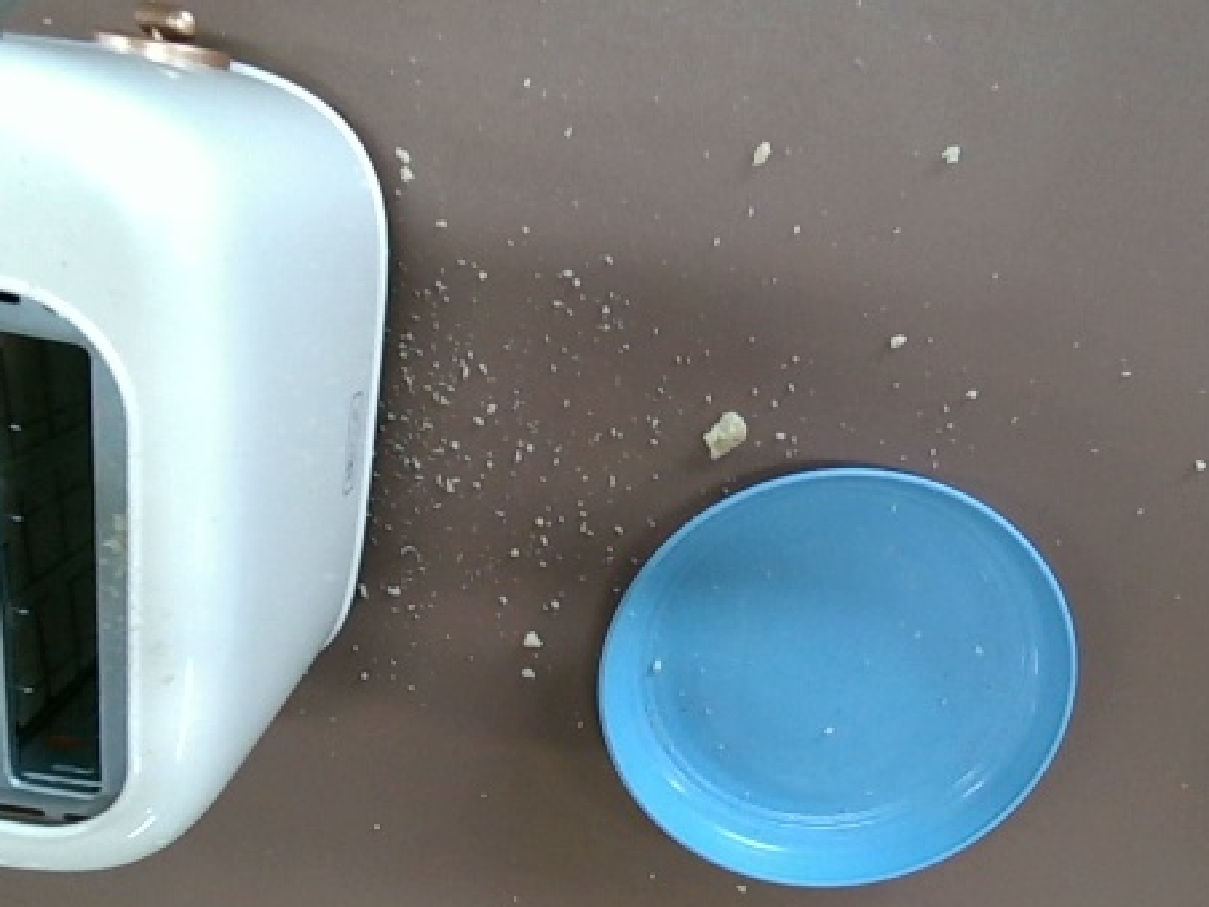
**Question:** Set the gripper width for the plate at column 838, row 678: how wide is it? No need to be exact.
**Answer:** The real width of the plate at column 838, row 678 is roughly 20 cm.

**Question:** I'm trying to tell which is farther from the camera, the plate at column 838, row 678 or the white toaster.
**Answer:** Checking the plate at column 838, row 678 against the white toaster, the farther from the camera turns out to be the plate.

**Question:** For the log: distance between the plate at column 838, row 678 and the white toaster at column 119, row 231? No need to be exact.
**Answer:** The actual distance between the plate at column 838, row 678 and the white toaster at column 119, row 231 is close to 32 cm.

